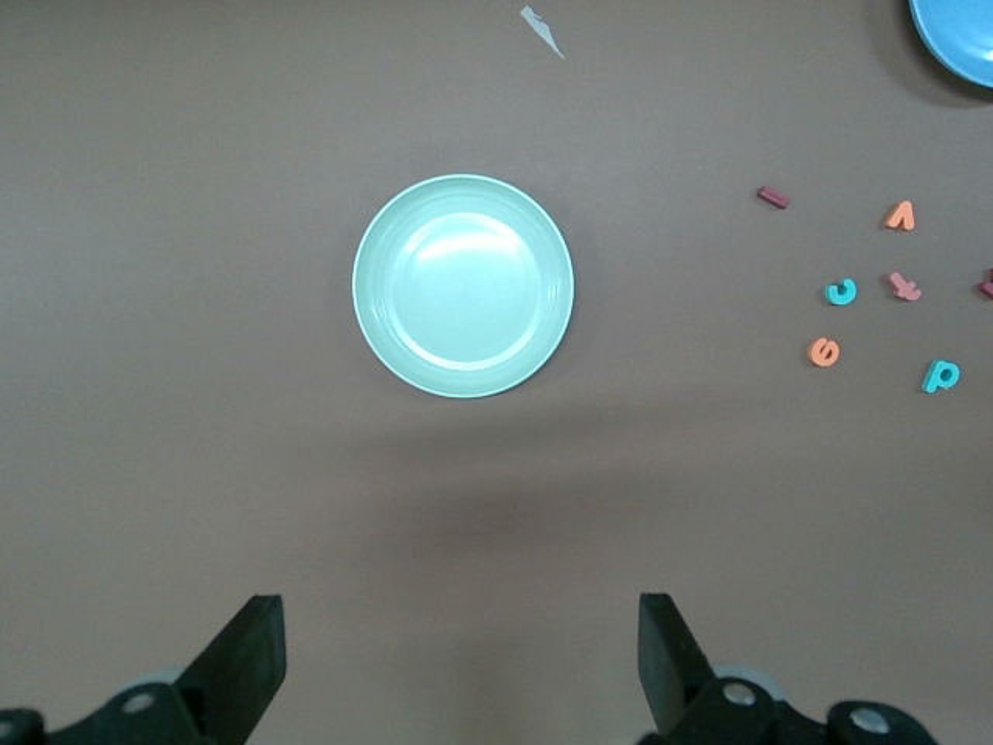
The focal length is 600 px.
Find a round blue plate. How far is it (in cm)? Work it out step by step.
Pixel: (463, 267)
Endpoints: (352, 285), (573, 285)
Size in the image = 573 − 352 = 221 px
Actual size ≈ 19.7 cm
Depth = focal length × actual size / size in the image = 600 × 19.7 / 221 = 53.5 cm
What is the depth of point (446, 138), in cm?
54.0
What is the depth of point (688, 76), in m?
0.53
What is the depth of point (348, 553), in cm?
60.0
